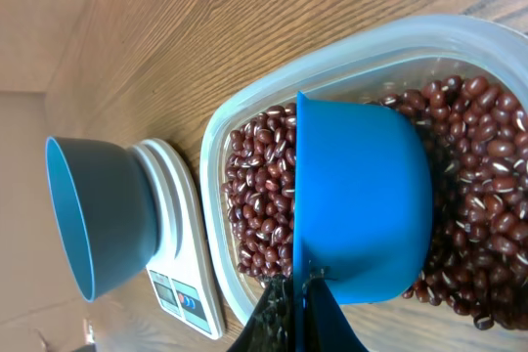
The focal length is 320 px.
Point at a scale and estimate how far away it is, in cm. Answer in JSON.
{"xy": [179, 264], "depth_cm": 34.1}
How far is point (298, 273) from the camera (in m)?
0.087
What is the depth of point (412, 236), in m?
0.100
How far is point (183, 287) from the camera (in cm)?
35.0
